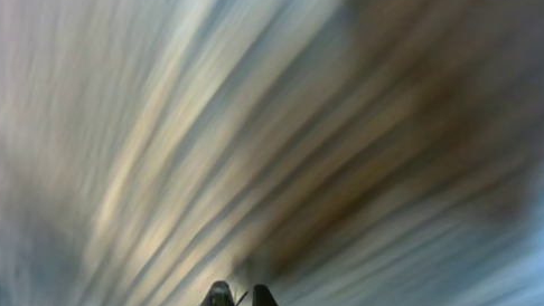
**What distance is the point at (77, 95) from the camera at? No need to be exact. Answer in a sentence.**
In this image, the depth of the point at (77, 95) is roughly 9 centimetres.

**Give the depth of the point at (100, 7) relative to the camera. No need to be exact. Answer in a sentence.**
The z-distance from the camera to the point at (100, 7) is 8 centimetres.

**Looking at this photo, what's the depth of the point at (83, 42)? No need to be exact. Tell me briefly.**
The point at (83, 42) sits 8 centimetres from the camera.

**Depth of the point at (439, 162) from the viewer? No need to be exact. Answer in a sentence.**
Looking through the camera, the point at (439, 162) is about 7 centimetres away.

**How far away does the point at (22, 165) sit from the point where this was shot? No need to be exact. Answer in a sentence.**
The range from the camera to the point at (22, 165) is 12 centimetres.

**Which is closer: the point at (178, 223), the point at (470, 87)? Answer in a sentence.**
Between the point at (178, 223) and the point at (470, 87), the one closer to the camera is the point at (470, 87).

